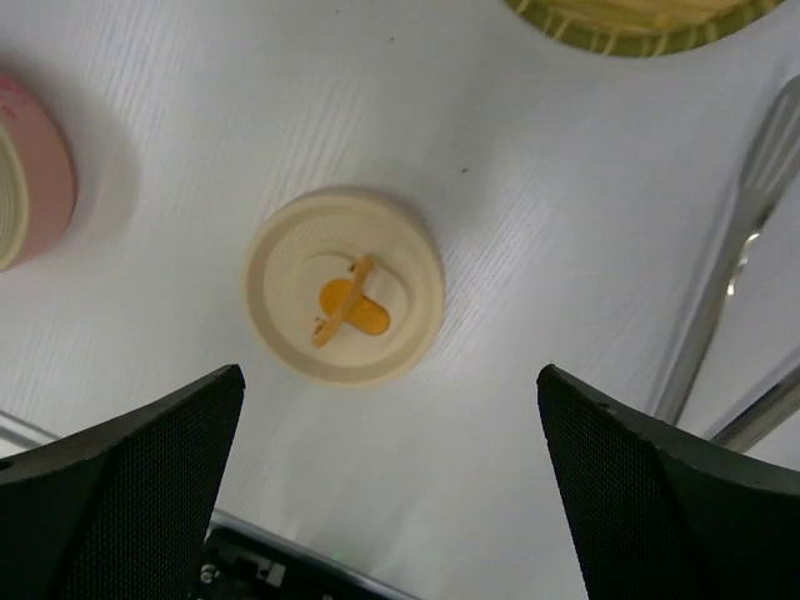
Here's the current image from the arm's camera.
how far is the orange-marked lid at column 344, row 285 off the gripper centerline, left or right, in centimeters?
About 2.6 centimeters left.
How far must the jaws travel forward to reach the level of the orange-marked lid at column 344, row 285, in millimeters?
That'd be 99 millimeters.
